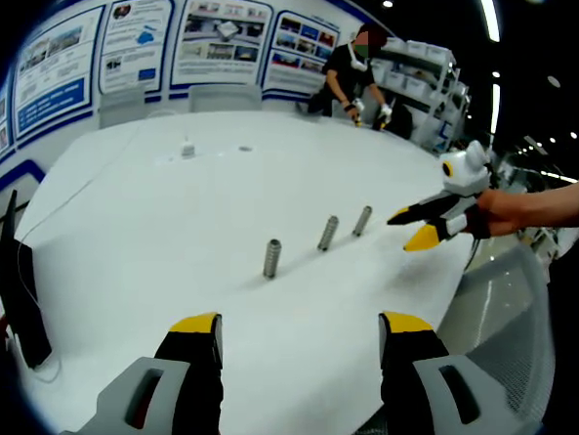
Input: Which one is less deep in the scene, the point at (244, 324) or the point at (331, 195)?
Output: The point at (244, 324) is closest.
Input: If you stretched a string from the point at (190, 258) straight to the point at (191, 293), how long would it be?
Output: Around 5.3 centimeters, point to point.
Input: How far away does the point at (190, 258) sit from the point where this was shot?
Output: Depth: 24.4 centimeters.
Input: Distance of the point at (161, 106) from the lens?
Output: Roughly 153.6 centimeters.
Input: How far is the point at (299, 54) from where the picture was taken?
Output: I'd estimate 192.1 centimeters.
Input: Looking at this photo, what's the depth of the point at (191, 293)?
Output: It's roughly 20.7 centimeters from the lens.
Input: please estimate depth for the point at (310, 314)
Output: The camera is 21.8 centimeters from the point at (310, 314).
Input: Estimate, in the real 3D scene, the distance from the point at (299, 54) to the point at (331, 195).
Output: Around 241.7 centimeters.
